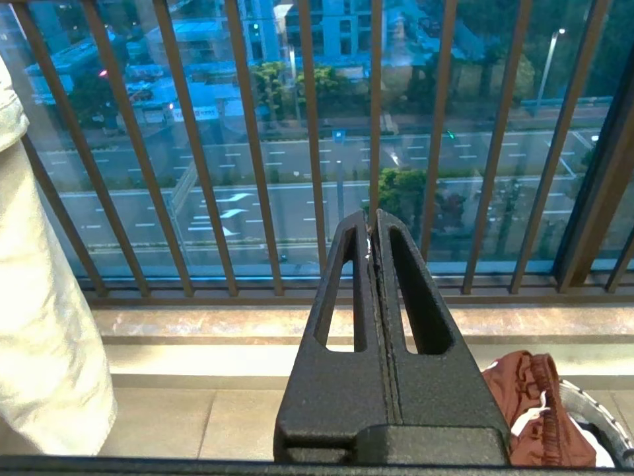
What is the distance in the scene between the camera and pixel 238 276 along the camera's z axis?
121.6 cm

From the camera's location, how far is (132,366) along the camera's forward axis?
1302 mm

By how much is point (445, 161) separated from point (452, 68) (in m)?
0.20

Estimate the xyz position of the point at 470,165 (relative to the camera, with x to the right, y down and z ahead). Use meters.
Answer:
(0.338, -0.161, 0.945)

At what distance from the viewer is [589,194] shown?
976mm

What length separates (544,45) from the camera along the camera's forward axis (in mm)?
776

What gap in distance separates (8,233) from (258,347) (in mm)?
815

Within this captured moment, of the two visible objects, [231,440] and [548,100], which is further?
[231,440]

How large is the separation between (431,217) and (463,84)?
1.044ft

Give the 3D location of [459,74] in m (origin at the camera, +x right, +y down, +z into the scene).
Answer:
(0.271, -0.313, 0.813)

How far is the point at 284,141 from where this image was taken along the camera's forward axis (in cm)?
92.6

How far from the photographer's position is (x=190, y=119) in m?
0.90

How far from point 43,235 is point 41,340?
164mm

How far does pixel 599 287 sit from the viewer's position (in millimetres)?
1131

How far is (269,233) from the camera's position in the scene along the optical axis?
3.517 feet

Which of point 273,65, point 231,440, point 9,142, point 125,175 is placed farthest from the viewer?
point 231,440

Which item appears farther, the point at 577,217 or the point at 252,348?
the point at 252,348

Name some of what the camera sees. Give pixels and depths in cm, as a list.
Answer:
- laundry basket (595, 417): 86.5 cm
